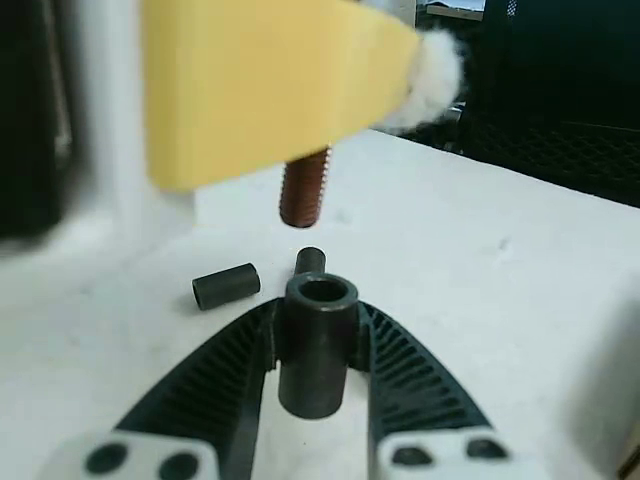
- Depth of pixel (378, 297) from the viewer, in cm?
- approximately 27.2 cm
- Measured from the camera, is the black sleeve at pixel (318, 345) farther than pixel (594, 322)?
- no
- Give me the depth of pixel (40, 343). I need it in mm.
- approximately 217 mm
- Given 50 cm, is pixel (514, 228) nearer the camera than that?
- yes
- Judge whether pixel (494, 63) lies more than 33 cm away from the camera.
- yes
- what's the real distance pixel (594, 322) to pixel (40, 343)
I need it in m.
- approximately 0.301 m
